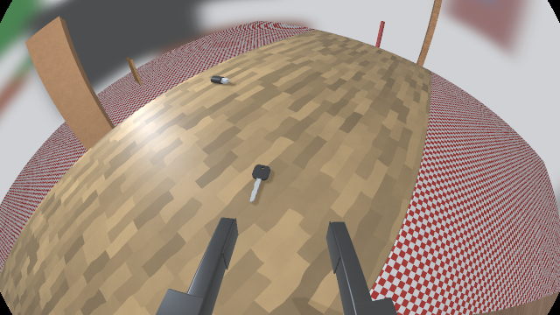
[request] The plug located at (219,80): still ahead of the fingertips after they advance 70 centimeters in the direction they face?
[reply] no
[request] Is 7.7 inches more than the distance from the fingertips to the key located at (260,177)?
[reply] yes
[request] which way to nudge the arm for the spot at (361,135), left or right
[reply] Right, as far as I can tell.
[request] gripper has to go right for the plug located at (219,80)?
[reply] no
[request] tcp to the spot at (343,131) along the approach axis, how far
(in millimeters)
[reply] Looks like 164 millimeters.
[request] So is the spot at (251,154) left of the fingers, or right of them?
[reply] Looks like left.
